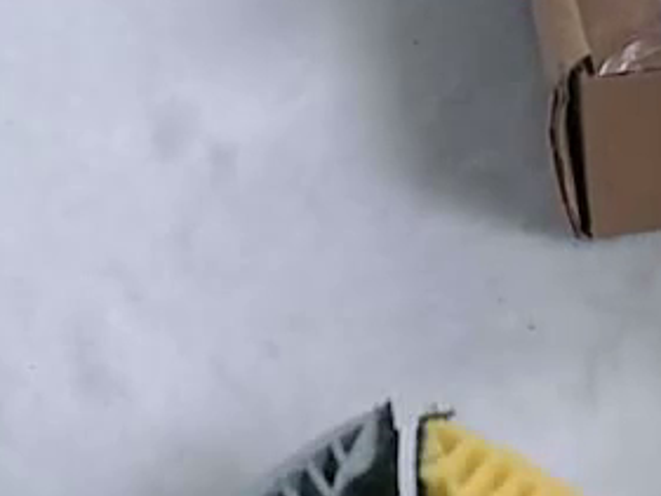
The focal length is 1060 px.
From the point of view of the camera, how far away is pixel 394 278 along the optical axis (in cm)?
21.1

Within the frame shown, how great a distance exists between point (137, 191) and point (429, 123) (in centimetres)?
6.5

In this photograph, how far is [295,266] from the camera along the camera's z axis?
0.218 m

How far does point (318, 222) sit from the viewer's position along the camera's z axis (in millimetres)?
221

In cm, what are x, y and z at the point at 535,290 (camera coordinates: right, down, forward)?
(3.9, 0.8, 20.1)

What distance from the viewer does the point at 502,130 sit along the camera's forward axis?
0.715 ft

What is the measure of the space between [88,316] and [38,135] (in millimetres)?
47

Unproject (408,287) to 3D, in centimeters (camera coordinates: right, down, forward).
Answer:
(1.5, 0.8, 20.9)

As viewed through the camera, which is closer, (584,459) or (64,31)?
(584,459)

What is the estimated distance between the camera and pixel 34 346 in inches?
8.85

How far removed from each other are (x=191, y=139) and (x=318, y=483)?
5.34 inches

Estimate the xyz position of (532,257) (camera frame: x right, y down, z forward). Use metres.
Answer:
(0.039, 0.002, 0.205)

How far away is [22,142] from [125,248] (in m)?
0.038

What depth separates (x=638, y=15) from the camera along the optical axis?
22.8cm

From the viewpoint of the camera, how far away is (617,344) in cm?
19.3

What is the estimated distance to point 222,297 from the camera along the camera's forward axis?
22.0 cm

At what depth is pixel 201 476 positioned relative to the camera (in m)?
0.202

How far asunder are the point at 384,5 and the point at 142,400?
0.101 meters

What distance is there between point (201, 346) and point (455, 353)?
2.01 inches
